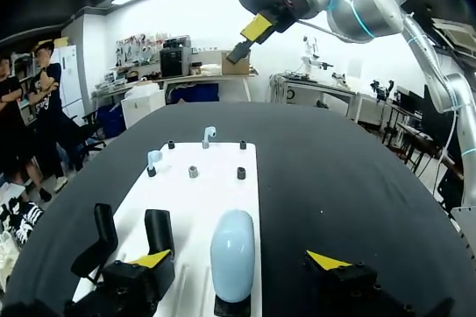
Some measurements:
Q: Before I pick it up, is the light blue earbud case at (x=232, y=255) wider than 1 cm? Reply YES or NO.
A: YES
